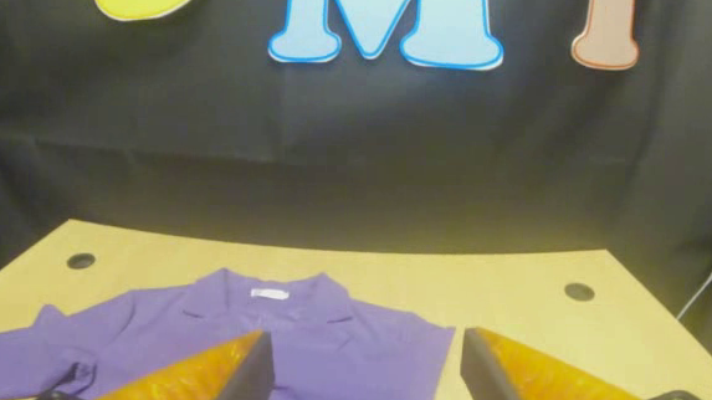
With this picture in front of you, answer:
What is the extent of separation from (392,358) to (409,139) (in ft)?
1.21

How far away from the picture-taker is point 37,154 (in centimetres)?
63.4

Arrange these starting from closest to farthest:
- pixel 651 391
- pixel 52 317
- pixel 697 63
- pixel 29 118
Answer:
pixel 651 391
pixel 52 317
pixel 697 63
pixel 29 118

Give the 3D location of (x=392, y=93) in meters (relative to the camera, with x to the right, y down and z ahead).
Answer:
(0.054, -0.181, 0.579)

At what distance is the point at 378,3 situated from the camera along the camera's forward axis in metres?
0.52

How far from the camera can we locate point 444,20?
51.8 centimetres

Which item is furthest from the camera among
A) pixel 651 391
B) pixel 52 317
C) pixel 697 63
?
pixel 697 63

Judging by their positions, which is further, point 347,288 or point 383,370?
point 347,288

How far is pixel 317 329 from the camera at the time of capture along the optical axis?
1.557 feet

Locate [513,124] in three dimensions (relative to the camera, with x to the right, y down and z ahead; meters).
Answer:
(0.250, -0.132, 0.588)

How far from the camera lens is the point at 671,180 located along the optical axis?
569 mm

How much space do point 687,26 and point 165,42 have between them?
925 mm

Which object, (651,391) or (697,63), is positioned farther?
(697,63)

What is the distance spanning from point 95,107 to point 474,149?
2.222ft

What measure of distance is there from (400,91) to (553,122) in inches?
10.15

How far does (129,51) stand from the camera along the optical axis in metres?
0.57

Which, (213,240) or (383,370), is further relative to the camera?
(213,240)

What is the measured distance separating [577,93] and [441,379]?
0.52 m

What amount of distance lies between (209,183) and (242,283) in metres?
0.21

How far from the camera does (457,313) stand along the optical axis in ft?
1.69

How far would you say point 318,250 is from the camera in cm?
67.4

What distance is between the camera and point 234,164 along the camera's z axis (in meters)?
0.64

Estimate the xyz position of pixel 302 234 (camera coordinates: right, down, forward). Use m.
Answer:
(-0.093, 0.068, 0.689)
